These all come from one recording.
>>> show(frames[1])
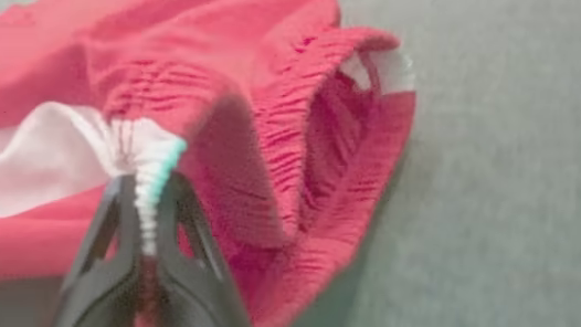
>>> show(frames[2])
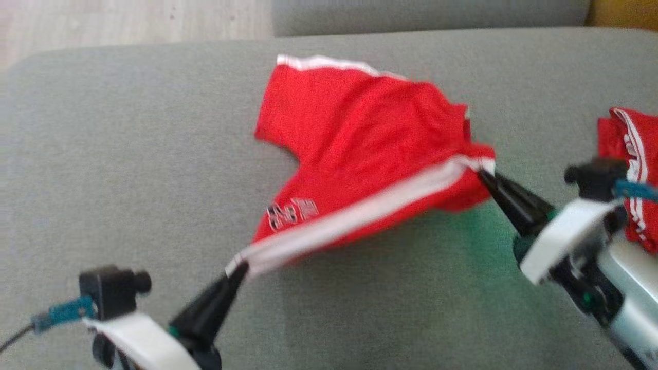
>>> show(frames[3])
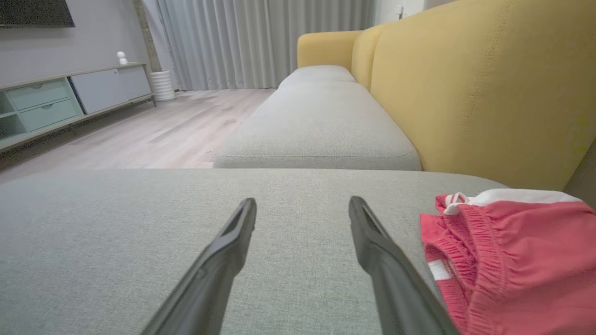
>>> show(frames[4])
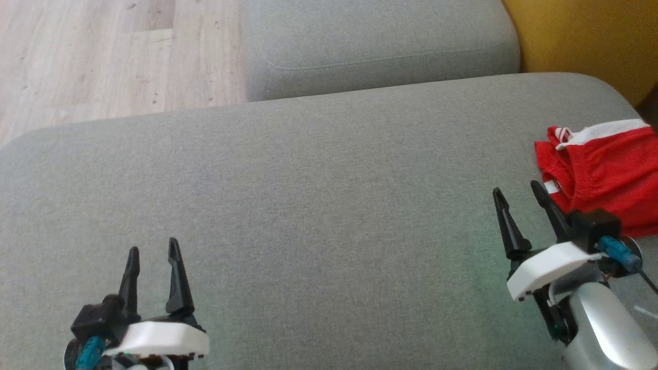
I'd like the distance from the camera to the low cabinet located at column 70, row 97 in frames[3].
176.7 centimetres
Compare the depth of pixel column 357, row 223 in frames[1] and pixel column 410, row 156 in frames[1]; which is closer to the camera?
pixel column 357, row 223 in frames[1]
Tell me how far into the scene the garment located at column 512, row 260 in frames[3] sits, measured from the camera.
16.1 centimetres
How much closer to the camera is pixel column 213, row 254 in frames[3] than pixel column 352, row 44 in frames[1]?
12.3 centimetres
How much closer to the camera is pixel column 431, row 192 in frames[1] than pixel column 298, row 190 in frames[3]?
14.0 centimetres
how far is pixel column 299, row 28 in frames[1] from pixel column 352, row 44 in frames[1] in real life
2.8 centimetres
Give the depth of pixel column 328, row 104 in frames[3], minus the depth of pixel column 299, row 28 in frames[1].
63.9 centimetres
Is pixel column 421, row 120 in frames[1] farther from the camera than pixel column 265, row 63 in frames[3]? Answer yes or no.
no
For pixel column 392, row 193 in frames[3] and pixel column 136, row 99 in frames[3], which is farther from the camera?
pixel column 136, row 99 in frames[3]
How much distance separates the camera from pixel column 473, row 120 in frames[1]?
23.6 centimetres
